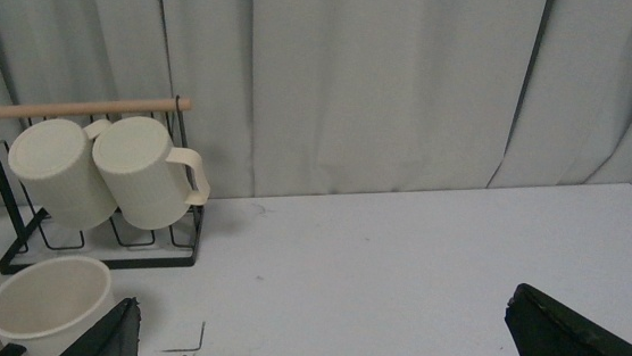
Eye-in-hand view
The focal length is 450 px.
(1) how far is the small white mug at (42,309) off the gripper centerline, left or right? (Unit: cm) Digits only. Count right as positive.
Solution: -20.8
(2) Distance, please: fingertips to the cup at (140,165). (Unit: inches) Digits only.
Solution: 13.6
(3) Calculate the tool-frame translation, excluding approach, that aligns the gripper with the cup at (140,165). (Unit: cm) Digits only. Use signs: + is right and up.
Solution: -12.8, -11.3
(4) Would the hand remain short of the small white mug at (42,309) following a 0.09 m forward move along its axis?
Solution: yes
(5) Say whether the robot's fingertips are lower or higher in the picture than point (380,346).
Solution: higher
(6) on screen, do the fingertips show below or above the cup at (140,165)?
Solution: below
